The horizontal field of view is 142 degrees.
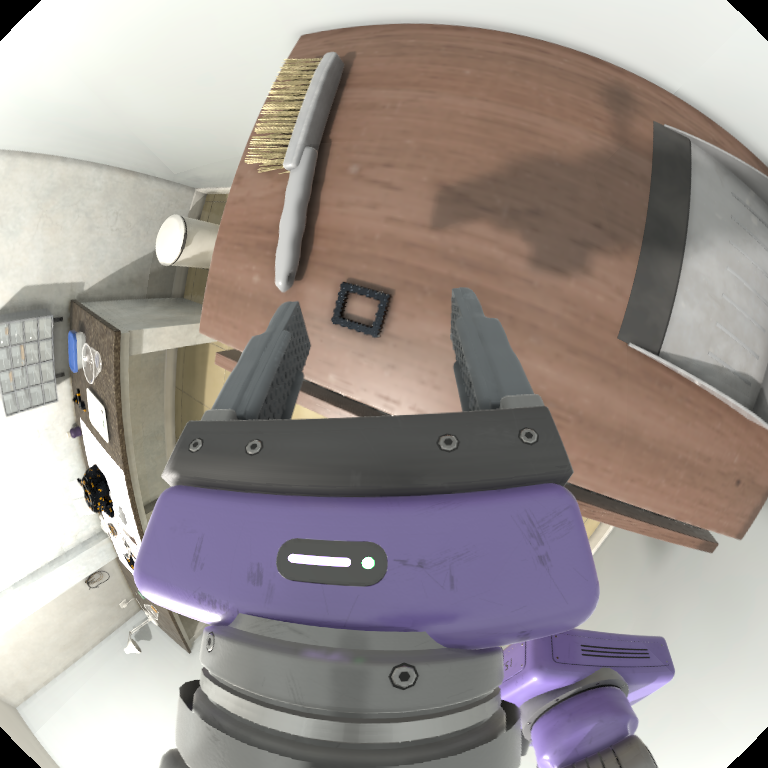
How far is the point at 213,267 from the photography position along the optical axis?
0.319 metres

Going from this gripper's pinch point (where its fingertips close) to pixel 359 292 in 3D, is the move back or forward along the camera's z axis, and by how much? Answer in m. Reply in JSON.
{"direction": "forward", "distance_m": 0.114}

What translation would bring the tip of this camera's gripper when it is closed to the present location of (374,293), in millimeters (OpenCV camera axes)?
(-5, -45, 110)

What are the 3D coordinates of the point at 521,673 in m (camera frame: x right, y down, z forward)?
(0.173, 0.364, 0.240)

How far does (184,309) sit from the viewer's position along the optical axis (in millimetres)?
1327

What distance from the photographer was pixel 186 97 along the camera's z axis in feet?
1.193

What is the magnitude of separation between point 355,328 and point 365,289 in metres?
0.036

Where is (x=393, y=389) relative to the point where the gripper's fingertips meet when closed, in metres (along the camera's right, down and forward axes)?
(0.012, 0.038, 0.132)

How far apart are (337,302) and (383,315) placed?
45mm

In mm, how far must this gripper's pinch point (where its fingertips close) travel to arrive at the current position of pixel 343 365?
147

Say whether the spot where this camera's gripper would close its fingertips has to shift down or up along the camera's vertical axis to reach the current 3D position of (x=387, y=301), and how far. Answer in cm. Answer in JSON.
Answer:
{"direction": "up", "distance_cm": 3.8}

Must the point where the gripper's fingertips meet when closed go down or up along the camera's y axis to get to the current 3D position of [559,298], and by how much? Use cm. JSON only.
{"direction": "up", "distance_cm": 3.8}

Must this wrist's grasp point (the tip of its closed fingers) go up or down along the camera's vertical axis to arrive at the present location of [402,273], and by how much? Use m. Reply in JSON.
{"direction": "up", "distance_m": 0.063}

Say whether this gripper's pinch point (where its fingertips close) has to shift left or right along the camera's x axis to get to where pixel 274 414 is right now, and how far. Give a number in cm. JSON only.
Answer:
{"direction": "left", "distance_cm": 3.7}

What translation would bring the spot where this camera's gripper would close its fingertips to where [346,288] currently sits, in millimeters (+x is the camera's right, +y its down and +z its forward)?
(-30, -53, 117)

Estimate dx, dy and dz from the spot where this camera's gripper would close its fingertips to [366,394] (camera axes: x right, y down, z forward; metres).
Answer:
(-0.013, 0.043, 0.141)

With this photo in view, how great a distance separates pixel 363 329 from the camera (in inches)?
10.62

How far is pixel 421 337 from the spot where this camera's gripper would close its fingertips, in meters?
0.120

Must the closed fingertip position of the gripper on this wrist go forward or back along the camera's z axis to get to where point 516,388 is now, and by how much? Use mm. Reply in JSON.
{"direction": "back", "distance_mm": 65}
